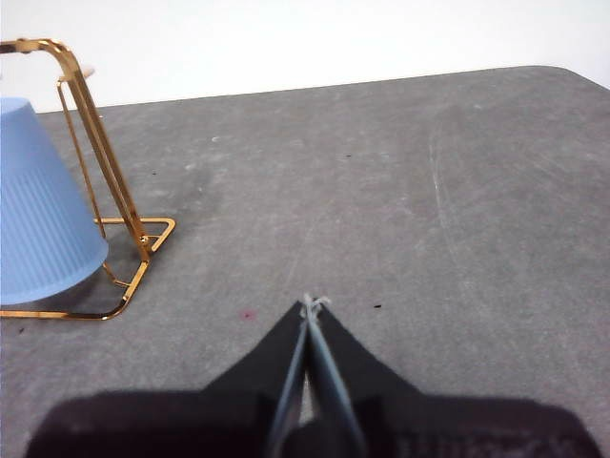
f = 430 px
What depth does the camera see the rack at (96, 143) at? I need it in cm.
29.1
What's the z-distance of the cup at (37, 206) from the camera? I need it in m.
0.253
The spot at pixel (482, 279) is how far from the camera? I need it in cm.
30.6
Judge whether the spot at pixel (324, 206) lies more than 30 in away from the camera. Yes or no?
No.
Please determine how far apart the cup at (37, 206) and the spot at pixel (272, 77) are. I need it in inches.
20.8
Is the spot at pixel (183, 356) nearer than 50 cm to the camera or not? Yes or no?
Yes.
